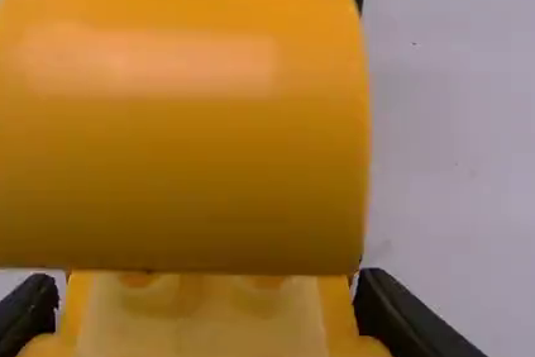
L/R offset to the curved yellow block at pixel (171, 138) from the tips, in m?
0.004 m to the left
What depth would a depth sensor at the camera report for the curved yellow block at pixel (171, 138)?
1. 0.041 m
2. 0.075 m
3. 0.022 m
1. 0.041 m
